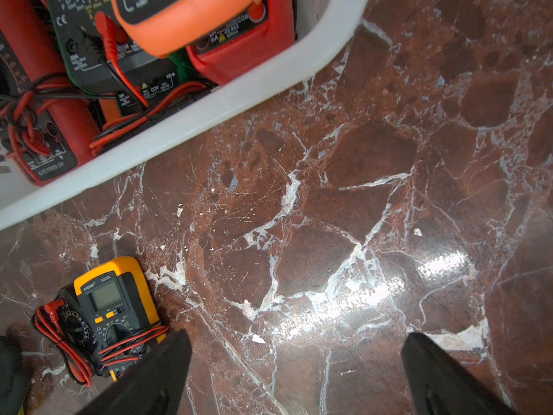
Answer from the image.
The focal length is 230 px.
- For a grab at the centre of this view, which way would the grab be too far relative to the yellow-cased multimeter located at (116, 306), left or right?
- Right
- Would pulling the orange multimeter located at (162, 25) to the right bring it closer to the centre of the photo?
- Yes
- Would it be a mistake to say the orange multimeter located at (162, 25) is farther from the camera than the yellow-cased multimeter located at (116, 306)?
- Yes
- If this image were split down the middle into two tiles, which tile would hold the orange multimeter located at (162, 25), left or right?
- Left
- In a nearest-first ordering of the yellow-cased multimeter located at (116, 306) and the orange multimeter located at (162, 25) by distance from the camera, would placing the orange multimeter located at (162, 25) second be correct or wrong?
- Wrong
